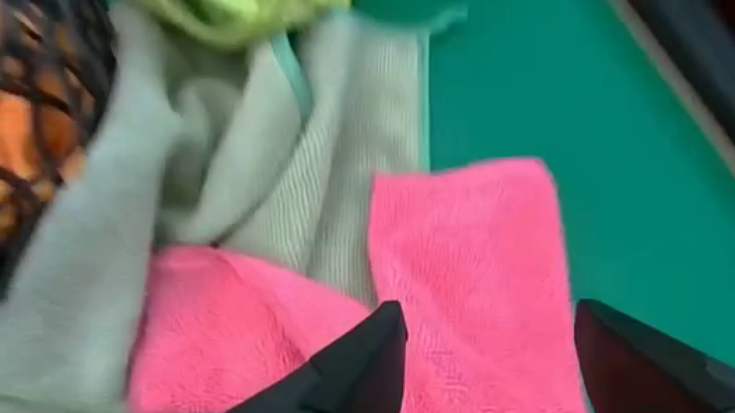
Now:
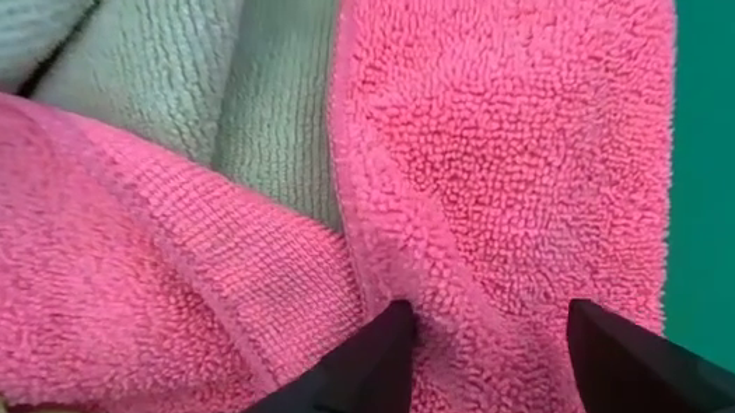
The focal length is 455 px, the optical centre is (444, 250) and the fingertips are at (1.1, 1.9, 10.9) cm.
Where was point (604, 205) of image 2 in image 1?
[527, 286]
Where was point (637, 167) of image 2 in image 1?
[545, 264]
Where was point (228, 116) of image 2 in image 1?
[317, 251]
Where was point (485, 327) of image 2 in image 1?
[466, 361]
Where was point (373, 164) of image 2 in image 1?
[392, 270]
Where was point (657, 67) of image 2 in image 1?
[547, 211]
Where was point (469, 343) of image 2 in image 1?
[457, 371]
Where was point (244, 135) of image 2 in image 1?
[325, 259]
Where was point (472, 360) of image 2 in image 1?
[460, 380]
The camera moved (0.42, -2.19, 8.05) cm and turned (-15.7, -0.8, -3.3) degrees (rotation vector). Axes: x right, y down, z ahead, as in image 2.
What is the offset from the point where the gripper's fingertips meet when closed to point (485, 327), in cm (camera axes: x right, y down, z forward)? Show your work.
Same point in image 1: (466, 361)
Lens distortion: small
Corrected for the turn = (466, 361) rotated by (15.7, 0.8, 3.3) degrees = (469, 236)
Parallax in y = 236 - 327 = -91 px
Pixels from centre = 236 - 250 = -14 px
Depth = (focal length * move down - pixels from centre * move ahead) / parallax = (455 * (-2.19) - (-14) * 8.05) / (-91) = (-996.45 - (-112.7)) / (-91) = -883.75 / (-91) = 9.7 cm
Right of the camera = (x - centre x) * depth / focal length = (485 - 444) * 9.7 / 455 = 0.9 cm
Down from the camera = (y - centre y) * depth / focal length = (327 - 250) * 9.7 / 455 = 1.6 cm
Offset = (right, down, depth) - fingertips = (0.9, 1.6, 9.7) - (1.1, 1.9, 10.9) = (-0.2, -0.3, -1.2) cm
Between the fingers? yes
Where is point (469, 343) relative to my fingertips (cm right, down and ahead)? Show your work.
Same point in image 1: (457, 371)
Lens distortion: small
Corrected for the turn = (457, 371) rotated by (15.7, 0.8, 3.3) degrees = (460, 244)
Parallax in y = 244 - 343 = -99 px
Pixels from centre = 244 - 250 = -6 px
Depth = (focal length * move down - pixels from centre * move ahead) / parallax = (455 * (-2.19) - (-6) * 8.05) / (-99) = (-996.45 - (-48.3)) / (-99) = -948.15 / (-99) = 9.6 cm
Right of the camera = (x - centre x) * depth / focal length = (469 - 444) * 9.6 / 455 = 0.5 cm
Down from the camera = (y - centre y) * depth / focal length = (343 - 250) * 9.6 / 455 = 2.0 cm
Offset = (right, down, depth) - fingertips = (0.5, 2.0, 9.6) - (1.1, 1.9, 10.9) = (-0.6, 0.1, -1.3) cm
Between the fingers? yes
